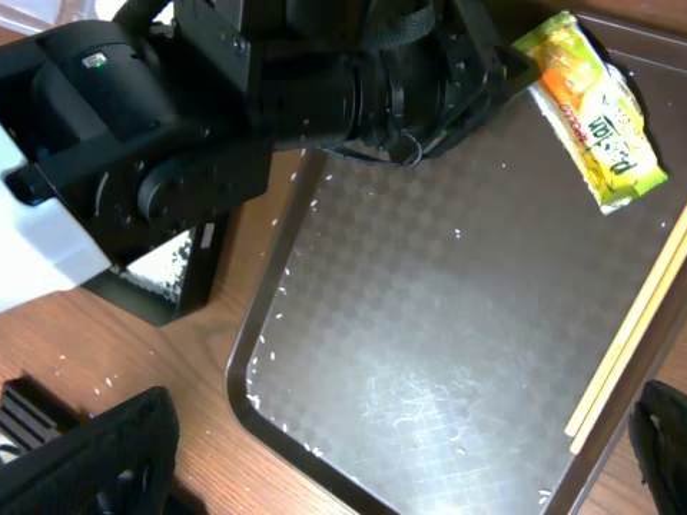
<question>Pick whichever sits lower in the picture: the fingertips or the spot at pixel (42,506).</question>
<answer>The spot at pixel (42,506).</answer>
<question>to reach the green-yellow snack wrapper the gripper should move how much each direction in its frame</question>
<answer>4.8 inches right, 1.6 inches up and 10.2 inches forward.</answer>
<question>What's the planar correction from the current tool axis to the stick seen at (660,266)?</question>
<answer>6.8 inches right and 2.4 inches down.</answer>
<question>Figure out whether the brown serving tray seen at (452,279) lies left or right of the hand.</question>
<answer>Right.</answer>
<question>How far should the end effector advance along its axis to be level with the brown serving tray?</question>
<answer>Roughly 9.6 inches.</answer>
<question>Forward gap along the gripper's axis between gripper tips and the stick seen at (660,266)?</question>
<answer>Roughly 8.0 inches.</answer>
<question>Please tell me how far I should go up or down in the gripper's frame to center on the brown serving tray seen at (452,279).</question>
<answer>3.7 inches down.</answer>
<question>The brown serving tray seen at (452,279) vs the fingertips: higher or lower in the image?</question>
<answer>Higher.</answer>
